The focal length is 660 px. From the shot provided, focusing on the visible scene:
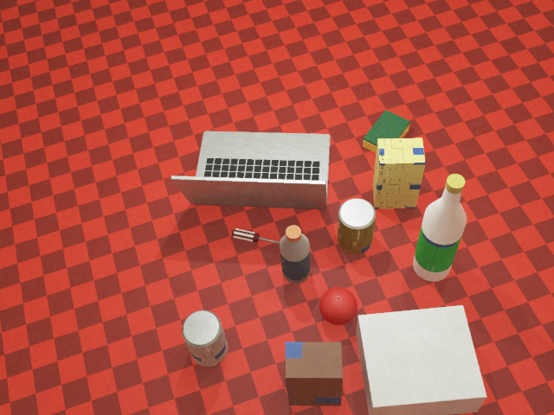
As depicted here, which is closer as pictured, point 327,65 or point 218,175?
point 218,175

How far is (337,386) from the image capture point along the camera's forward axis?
1135 millimetres

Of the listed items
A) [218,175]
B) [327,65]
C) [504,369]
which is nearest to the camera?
[504,369]

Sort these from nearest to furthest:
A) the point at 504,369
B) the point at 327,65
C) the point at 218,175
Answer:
1. the point at 504,369
2. the point at 218,175
3. the point at 327,65

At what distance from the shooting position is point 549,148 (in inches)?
59.82

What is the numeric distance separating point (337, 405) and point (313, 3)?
111.0 centimetres

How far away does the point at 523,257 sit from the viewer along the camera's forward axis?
1.37 meters

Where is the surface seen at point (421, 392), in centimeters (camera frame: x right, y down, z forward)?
(24.9, 31.8, 114.3)

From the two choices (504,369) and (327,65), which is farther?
(327,65)

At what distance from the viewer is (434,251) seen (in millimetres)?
1257

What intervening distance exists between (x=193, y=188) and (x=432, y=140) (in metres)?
0.58

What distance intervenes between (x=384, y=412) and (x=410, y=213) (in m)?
0.46

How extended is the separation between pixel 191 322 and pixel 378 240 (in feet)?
1.46

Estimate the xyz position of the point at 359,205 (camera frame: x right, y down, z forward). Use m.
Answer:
(0.166, -0.004, 1.336)

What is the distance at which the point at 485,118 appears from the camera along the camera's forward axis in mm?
1577

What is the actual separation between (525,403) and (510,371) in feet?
0.20

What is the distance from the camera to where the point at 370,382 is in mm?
1158

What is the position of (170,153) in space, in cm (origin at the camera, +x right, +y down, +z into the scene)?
(-25.6, -12.9, 157.7)

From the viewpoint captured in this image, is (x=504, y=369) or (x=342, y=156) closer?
(x=504, y=369)

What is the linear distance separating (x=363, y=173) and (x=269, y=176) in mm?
213

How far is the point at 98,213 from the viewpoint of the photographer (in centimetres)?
149.5

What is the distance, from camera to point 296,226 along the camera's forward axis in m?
1.26

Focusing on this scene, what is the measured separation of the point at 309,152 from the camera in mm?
1539
